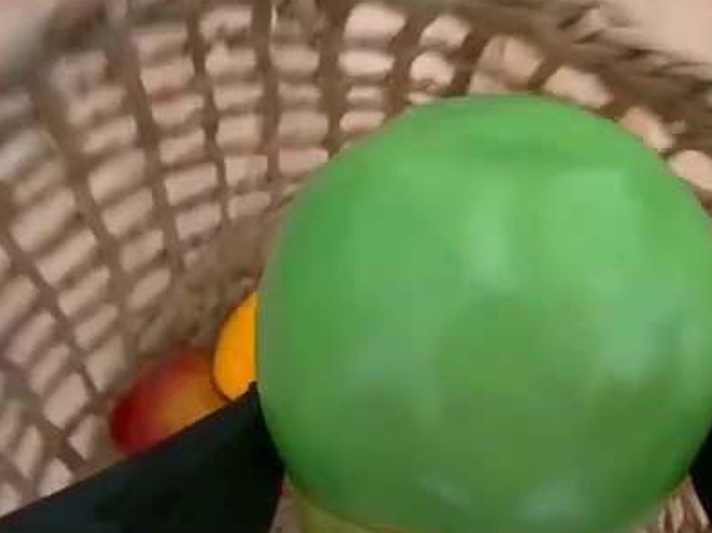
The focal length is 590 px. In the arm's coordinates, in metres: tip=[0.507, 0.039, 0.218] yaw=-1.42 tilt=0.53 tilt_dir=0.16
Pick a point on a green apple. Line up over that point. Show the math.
Green apple: pixel (494, 327)
Spot straight below the gripper: (491, 401)
Error right in the image ≈ -0.003 m
Error up in the image ≈ 0.009 m
Image right, in the arm's axes = (cos(yaw), sin(yaw)) = (cos(-1.42), sin(-1.42)) = (0.150, -0.989)
Image up, in the arm's axes = (-sin(yaw), cos(yaw)) = (0.989, 0.150)
Move = error right * image right + error up * image up = -0.003 * (0.150, -0.989) + 0.009 * (0.989, 0.150) = (0.008, 0.004) m
New position = tip + move = (0.507, 0.039) + (0.008, 0.004) = (0.515, 0.043) m
Distance to move = sqrt(0.008^2 + 0.004^2) = 0.009 m
Already lined up (within 0.02 m)? 0.009 < 0.02, so yes
